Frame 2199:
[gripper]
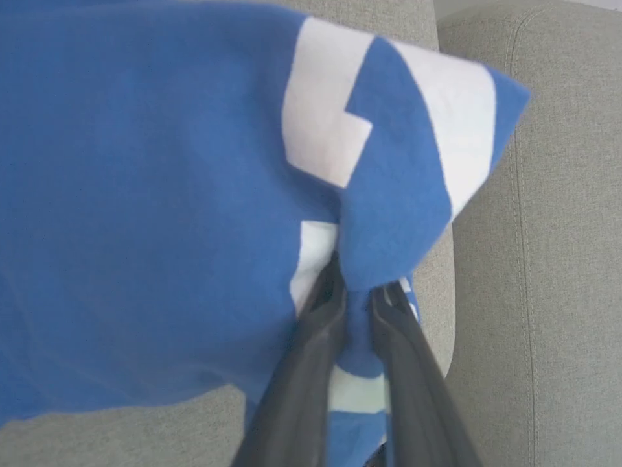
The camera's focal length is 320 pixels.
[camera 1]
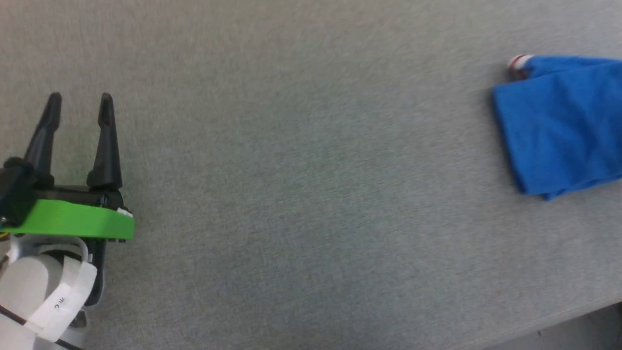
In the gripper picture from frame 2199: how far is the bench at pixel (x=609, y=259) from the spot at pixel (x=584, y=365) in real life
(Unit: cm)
It comes to 11.0 cm.
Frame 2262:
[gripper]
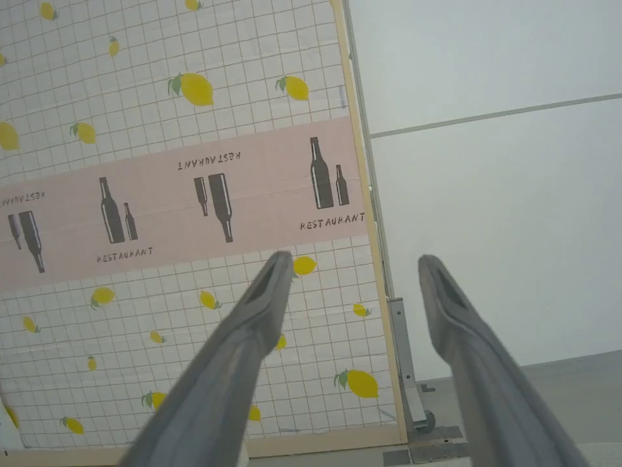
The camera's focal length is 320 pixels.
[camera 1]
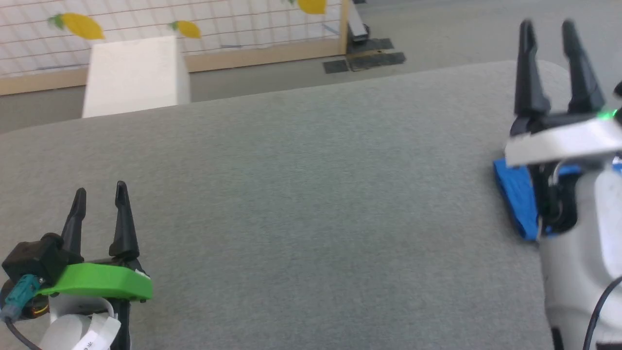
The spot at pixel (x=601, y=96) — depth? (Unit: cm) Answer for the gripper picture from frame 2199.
The camera is 26.2 cm from the spot at pixel (x=601, y=96).
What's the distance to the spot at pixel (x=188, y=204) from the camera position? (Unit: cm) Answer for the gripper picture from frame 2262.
Estimated at 90.8 cm.
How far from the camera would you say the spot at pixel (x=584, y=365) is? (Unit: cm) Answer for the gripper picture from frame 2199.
Estimated at 28.9 cm.
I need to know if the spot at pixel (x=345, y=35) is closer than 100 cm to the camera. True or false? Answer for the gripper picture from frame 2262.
true
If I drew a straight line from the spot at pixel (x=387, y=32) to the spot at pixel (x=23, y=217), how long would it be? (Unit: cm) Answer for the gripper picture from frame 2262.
I get 120.0 cm.
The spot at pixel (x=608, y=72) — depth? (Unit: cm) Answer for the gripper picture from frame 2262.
Somewhere near 83.5 cm.
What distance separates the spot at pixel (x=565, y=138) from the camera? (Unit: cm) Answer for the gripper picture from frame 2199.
About 26.0 cm.
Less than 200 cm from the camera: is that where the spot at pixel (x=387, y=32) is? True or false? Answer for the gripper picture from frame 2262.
true
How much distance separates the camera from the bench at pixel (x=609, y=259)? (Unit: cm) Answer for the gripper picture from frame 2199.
I'd say 27.9 cm.
